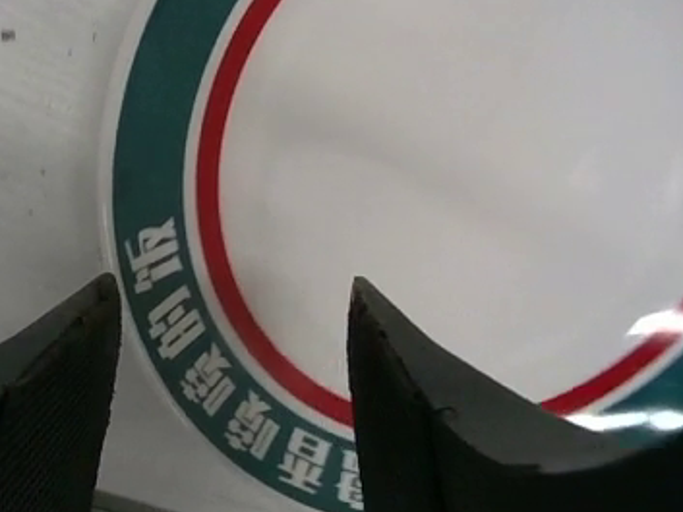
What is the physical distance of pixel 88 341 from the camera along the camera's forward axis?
0.120 meters

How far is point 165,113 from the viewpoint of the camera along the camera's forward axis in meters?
0.161

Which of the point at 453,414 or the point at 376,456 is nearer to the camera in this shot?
the point at 453,414

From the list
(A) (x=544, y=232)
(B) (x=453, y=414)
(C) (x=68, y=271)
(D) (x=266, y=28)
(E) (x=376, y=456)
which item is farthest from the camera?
(A) (x=544, y=232)

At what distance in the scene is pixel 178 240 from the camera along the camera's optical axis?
0.173m

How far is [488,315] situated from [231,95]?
0.304 ft

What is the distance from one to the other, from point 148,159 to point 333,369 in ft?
0.244

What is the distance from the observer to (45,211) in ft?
0.579

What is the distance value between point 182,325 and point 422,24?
0.296ft

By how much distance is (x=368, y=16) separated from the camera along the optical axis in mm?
169

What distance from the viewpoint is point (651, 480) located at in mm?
43

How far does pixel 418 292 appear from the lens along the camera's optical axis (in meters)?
0.201

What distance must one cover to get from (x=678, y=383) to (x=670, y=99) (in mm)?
84

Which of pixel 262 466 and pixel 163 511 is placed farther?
pixel 163 511

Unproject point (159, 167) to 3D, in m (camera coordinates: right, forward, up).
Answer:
(-0.041, 0.165, 0.020)

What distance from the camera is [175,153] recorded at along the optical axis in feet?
0.543

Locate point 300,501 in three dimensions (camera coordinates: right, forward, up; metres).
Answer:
(-0.011, 0.206, -0.065)

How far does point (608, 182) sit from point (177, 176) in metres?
0.113

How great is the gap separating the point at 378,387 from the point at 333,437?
97mm

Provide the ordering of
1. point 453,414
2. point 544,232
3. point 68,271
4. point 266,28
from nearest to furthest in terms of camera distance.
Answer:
point 453,414
point 266,28
point 68,271
point 544,232

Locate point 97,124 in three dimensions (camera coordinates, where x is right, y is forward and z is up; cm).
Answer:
(-5.7, 17.2, 3.1)

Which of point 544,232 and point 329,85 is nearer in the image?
point 329,85

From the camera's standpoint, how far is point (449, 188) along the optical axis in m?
0.193
